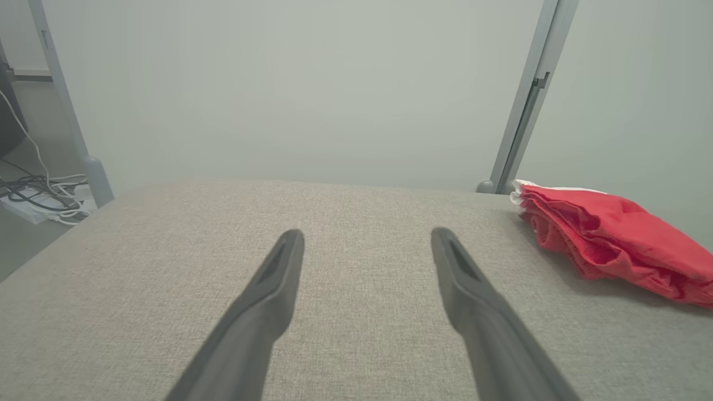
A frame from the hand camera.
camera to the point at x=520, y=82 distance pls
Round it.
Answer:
about 26 inches
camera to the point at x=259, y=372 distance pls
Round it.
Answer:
about 3 inches
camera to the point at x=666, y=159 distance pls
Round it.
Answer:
about 29 inches
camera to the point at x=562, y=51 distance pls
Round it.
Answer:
about 25 inches
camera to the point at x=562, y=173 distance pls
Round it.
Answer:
about 30 inches
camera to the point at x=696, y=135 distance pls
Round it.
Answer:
about 28 inches
